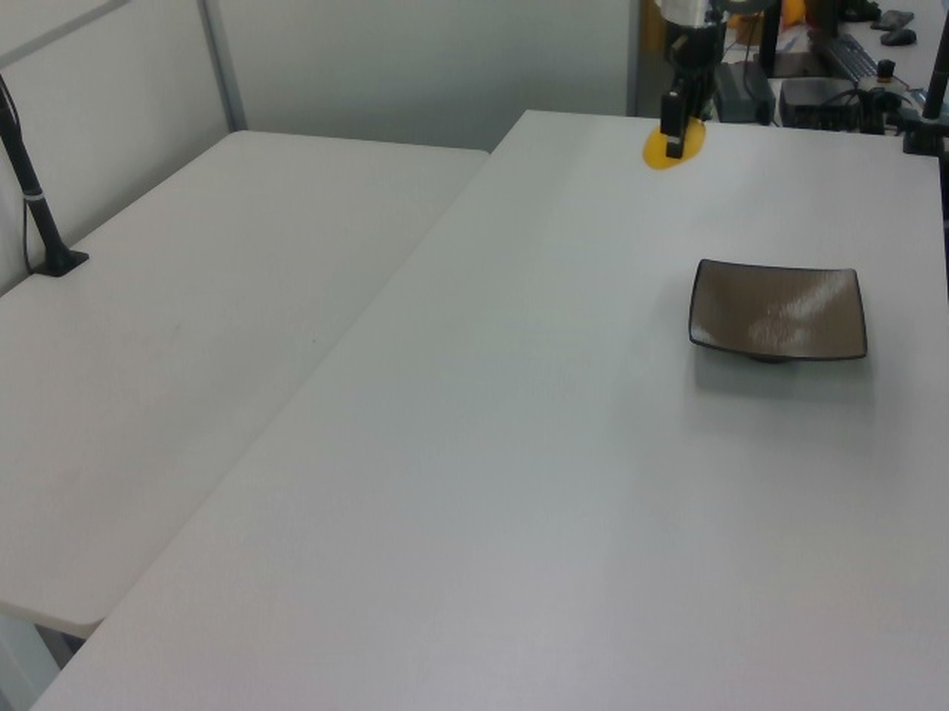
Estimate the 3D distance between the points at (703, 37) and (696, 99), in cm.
8.5
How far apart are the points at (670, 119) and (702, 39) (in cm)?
10.1
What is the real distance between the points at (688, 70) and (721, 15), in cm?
7.5
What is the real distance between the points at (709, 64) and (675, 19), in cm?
7.2
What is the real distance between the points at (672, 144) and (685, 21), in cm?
16.4
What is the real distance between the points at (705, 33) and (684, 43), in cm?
2.7
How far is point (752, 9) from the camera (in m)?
0.95
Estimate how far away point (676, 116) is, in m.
1.14
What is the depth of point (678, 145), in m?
1.19
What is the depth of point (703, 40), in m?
1.09
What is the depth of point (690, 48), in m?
1.10
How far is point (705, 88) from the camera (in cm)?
117.7
